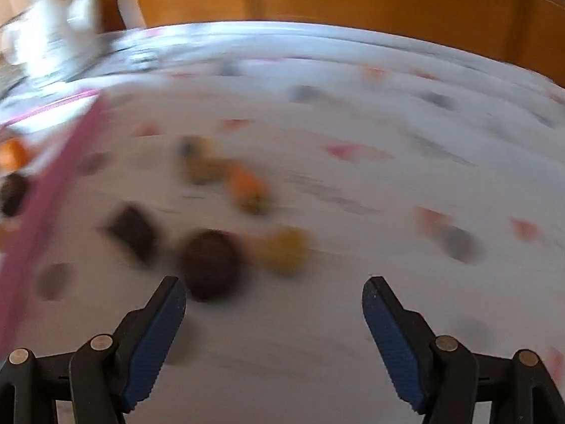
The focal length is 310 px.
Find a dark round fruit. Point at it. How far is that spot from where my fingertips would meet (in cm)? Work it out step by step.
Where the fingertips would meet: at (275, 281), depth ≈ 12.9 cm
Dark round fruit: at (211, 259), depth ≈ 16.0 cm
Ahead = object depth - fingertip depth = 16.0 - 12.9 = 3.1 cm
Right of the fingertips ≈ -3.4 cm
Down from the fingertips ≈ -0.2 cm
Straight-line distance = √(ahead² + right² + down²) = √(3.1² + (-3.4)² + (-0.2)²) = 4.6 cm
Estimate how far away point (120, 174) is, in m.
0.241
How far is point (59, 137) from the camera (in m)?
0.291
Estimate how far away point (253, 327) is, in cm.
15.3
